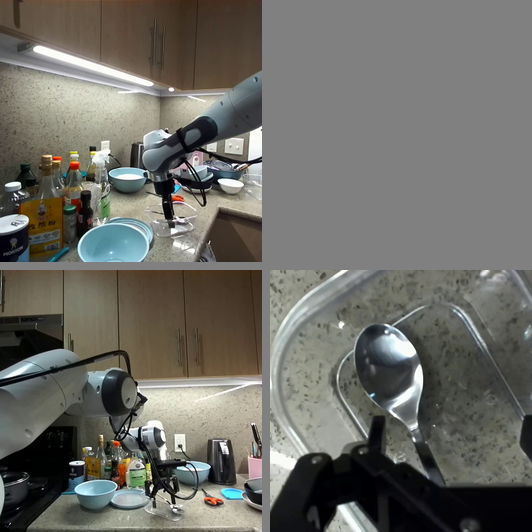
**Question:** What is the depth value of the spoon seen at (401, 393) in centimeters? Reply in plain English.
**Answer:** 17.0 cm, roughly.

**Question:** how far away is point (297, 413) from the camera in this shot
Give it in centimeters. Reply in plain English.
**Answer:** 17.8 cm.

**Question:** What is the distance between the camera and point (482, 432) in centimeters? Reply in plain English.
**Answer:** Looks like 18.0 cm.

**Question:** Next: depth of point (472, 336) minus depth of point (435, 493). Give it in centimeters. Reply in plain English.
**Answer:** That's about 8.9 cm.

**Question:** please estimate depth for point (309, 434)
Give it in centimeters. Reply in plain English.
**Answer:** Point (309, 434) sits about 17.9 cm away.

